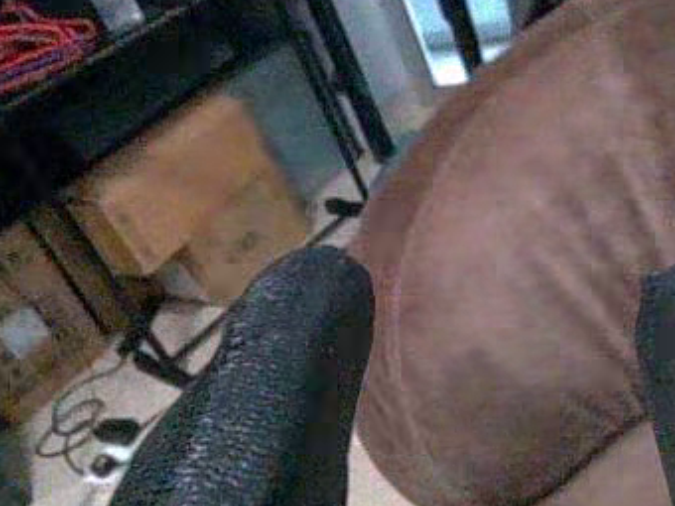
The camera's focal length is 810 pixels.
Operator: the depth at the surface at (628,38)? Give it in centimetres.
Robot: I'd say 66 centimetres.
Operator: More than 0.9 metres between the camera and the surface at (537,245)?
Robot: no
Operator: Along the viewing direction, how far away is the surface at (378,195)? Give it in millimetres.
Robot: About 709 millimetres.
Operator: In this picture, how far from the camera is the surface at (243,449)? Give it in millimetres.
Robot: Looks like 67 millimetres.
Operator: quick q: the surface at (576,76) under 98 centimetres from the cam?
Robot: yes
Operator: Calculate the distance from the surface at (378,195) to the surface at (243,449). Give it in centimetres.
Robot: ~65 centimetres
